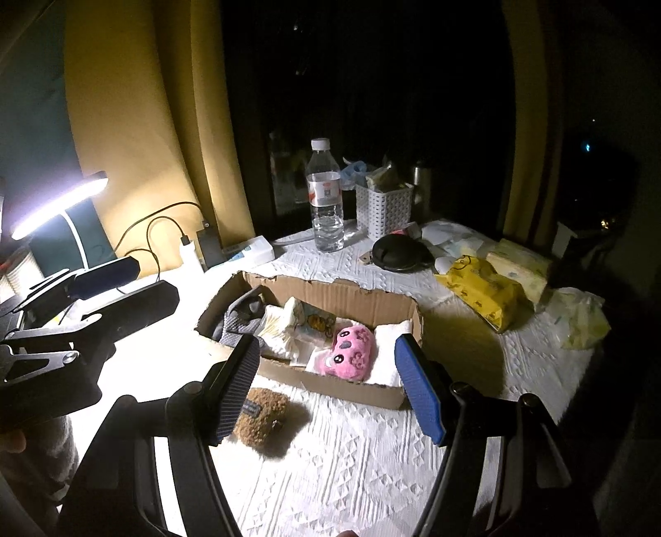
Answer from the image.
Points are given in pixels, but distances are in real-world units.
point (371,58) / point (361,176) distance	34cm.
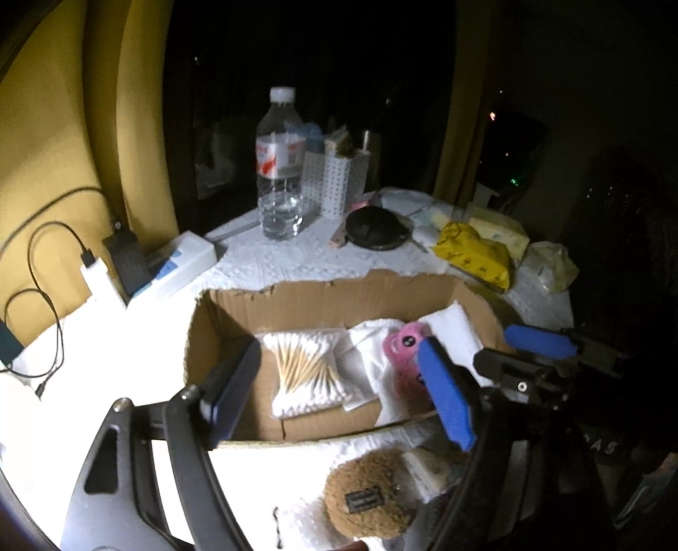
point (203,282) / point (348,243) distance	22cm.
